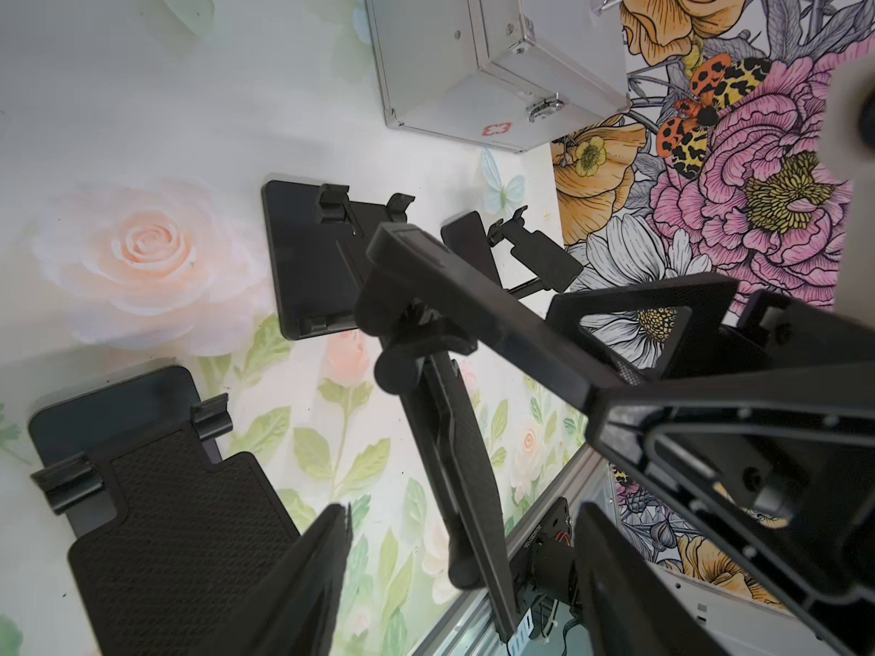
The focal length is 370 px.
what move, relative to the hand itself, reaches the metal case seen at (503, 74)
(1) 32mm to the right / 119mm down / 301mm forward (2) 32mm to the left / 119mm down / 301mm forward (3) 32mm to the left / 119mm up / 301mm forward (4) 32mm to the right / 119mm up / 301mm forward
=> (4)
